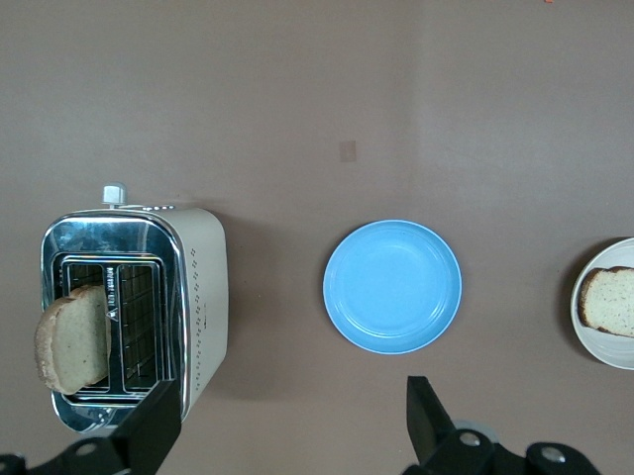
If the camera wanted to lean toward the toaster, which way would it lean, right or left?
left
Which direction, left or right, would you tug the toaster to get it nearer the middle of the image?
right
